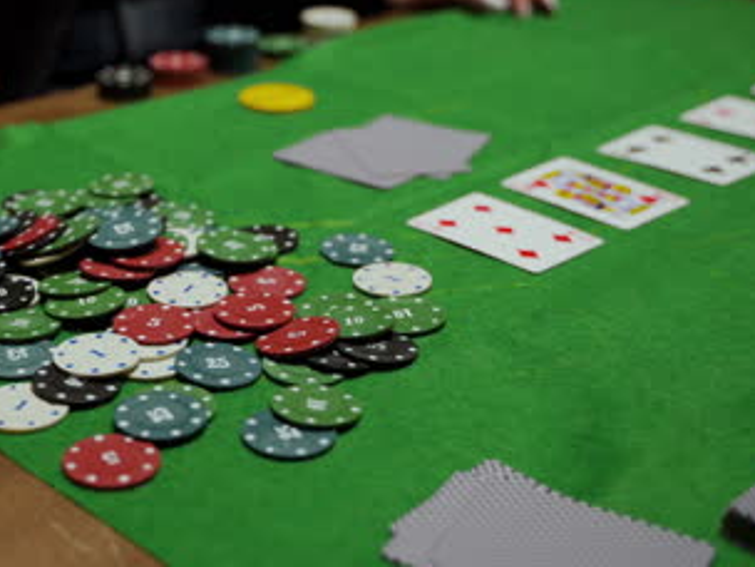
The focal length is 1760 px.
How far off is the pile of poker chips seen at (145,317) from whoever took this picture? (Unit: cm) 80.3 cm
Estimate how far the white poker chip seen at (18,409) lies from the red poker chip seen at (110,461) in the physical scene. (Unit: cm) 5.7 cm
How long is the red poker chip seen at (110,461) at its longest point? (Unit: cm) 3.9 cm
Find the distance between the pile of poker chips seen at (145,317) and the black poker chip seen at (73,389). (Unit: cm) 6.7 cm
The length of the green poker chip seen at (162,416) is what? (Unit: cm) 3.9 cm
